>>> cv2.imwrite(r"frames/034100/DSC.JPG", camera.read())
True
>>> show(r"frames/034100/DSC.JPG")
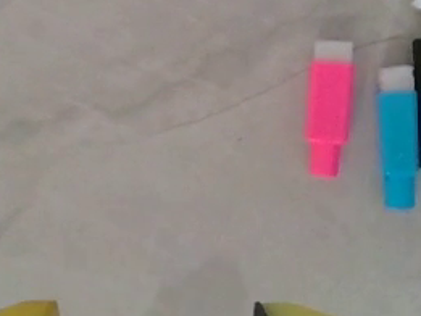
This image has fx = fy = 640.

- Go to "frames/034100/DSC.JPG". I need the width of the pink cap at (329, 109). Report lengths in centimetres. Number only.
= 1.3
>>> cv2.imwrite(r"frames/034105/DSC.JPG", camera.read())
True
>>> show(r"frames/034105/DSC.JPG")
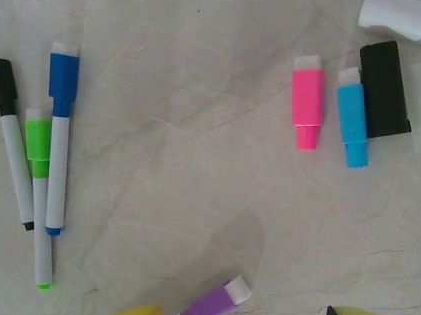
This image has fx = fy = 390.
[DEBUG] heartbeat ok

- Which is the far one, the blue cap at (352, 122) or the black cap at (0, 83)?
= black cap
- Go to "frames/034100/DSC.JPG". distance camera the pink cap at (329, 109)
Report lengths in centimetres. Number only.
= 18.7
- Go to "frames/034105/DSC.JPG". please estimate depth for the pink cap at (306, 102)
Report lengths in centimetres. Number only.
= 17.2
